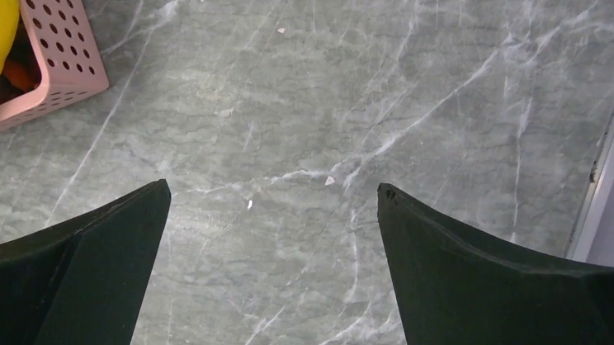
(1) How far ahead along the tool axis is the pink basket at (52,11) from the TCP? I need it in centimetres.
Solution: Around 17.4 centimetres forward.
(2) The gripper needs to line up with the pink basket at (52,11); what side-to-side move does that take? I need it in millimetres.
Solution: Approximately 175 millimetres left.
